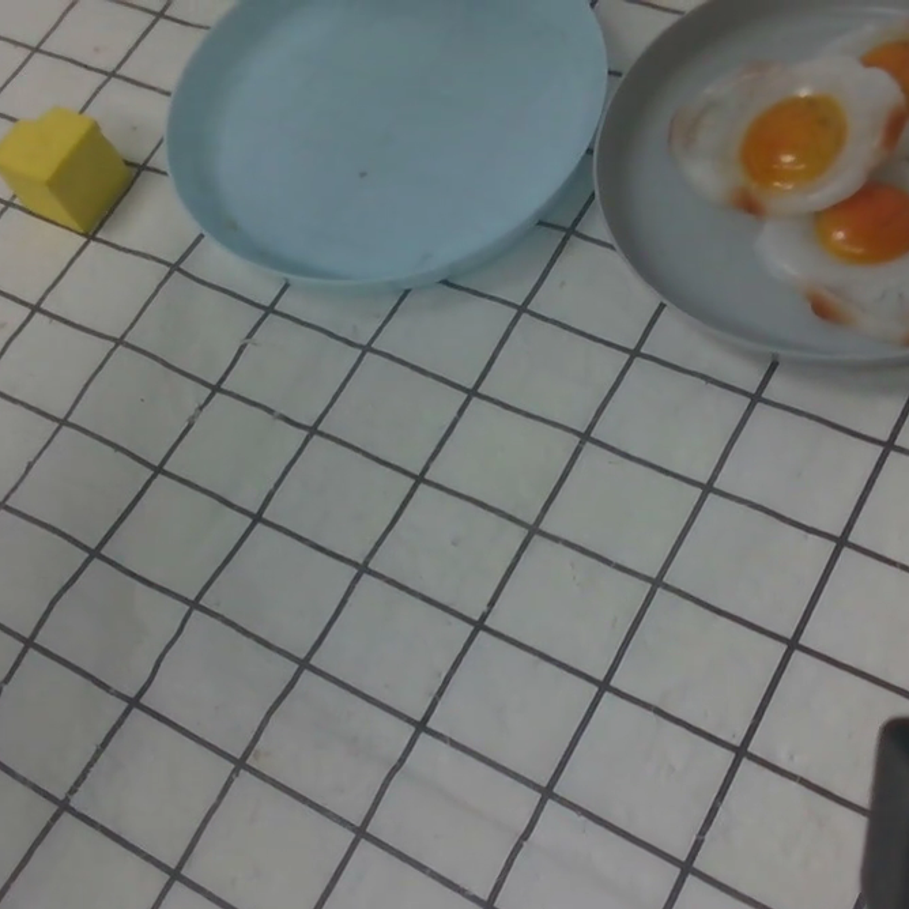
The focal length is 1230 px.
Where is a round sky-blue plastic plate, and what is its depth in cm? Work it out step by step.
Pixel: (388, 135)
Edges: (165, 146), (592, 146)
Size in the image = 592 - 165 = 427 px
True size ≈ 18.3 cm
Distance from the camera = focal length * true size / size in the image = 1230 * 18.3 / 427 = 52.7 cm
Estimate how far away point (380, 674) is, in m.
0.423
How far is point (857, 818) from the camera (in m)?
0.374
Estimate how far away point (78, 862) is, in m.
0.413
